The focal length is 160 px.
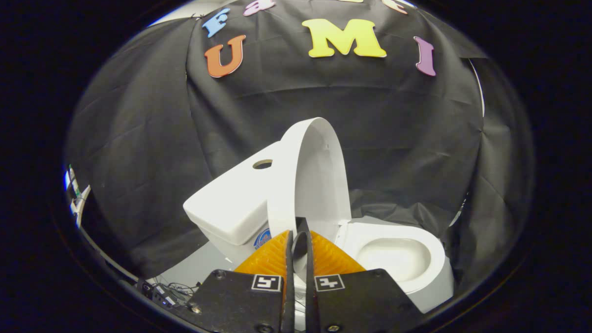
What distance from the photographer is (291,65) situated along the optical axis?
0.717m

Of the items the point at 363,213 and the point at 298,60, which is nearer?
the point at 298,60

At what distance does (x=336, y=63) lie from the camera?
64.0 cm

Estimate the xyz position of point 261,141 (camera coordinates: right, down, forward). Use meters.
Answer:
(-0.237, -0.197, 1.056)

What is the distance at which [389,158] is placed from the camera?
2.858 ft

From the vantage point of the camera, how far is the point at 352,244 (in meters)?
0.414

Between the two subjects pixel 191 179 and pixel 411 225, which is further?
pixel 191 179

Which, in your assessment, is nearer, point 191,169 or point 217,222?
point 217,222

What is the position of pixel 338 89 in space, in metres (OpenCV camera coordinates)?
(0.221, -0.476, 0.737)

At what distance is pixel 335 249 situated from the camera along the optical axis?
10.2 cm

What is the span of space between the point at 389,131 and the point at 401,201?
0.607 meters

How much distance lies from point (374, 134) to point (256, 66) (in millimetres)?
855

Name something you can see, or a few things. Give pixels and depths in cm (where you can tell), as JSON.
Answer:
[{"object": "lid", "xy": [310, 177]}, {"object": "tank", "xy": [233, 202], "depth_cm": 21.3}, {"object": "bowl", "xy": [400, 258], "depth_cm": 38.1}]

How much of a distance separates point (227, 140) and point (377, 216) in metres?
1.322

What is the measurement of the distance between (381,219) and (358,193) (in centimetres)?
30.7

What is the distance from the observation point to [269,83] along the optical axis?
32.17 inches

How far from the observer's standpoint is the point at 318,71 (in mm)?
699

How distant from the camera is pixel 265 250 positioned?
103 mm
